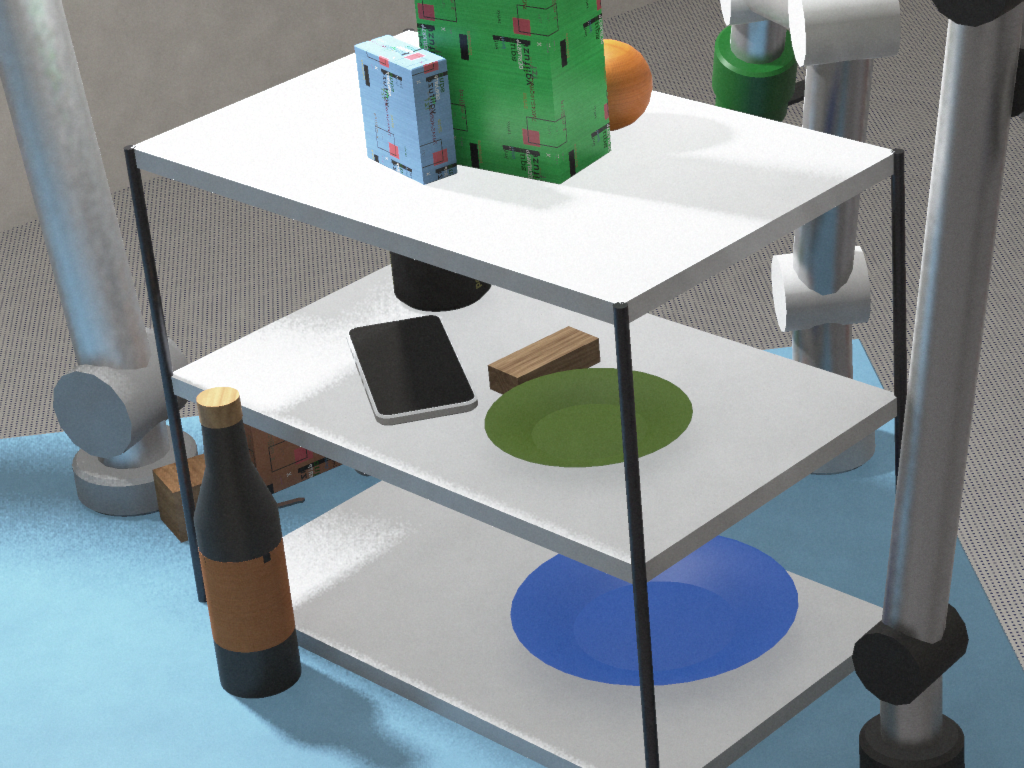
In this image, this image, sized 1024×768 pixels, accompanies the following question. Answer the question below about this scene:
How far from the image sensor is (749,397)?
1.746 meters

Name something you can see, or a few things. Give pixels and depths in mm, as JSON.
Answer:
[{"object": "phone", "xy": [411, 370], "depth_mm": 1808}, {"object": "bottle", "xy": [242, 558], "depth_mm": 1761}]

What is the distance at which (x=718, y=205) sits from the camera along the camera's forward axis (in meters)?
1.594

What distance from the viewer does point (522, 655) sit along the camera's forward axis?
1810 mm

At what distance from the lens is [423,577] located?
6.286 ft

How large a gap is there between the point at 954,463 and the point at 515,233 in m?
0.307

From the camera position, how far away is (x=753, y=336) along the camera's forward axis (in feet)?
13.376

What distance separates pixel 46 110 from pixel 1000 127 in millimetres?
825

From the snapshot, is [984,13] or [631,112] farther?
[631,112]

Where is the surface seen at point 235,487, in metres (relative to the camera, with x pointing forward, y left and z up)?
(1.748, 0.192, -0.072)

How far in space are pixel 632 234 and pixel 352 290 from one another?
0.439m

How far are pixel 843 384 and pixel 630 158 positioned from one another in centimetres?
22.7

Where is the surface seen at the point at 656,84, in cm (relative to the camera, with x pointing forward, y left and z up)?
(512.4, -29.4, 61.0)

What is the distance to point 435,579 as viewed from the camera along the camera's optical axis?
191.2cm

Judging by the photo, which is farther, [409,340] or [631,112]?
[409,340]

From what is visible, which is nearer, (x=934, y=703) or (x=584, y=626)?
(x=934, y=703)

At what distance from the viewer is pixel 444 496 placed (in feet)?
5.486

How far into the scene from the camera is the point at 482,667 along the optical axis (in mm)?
1800
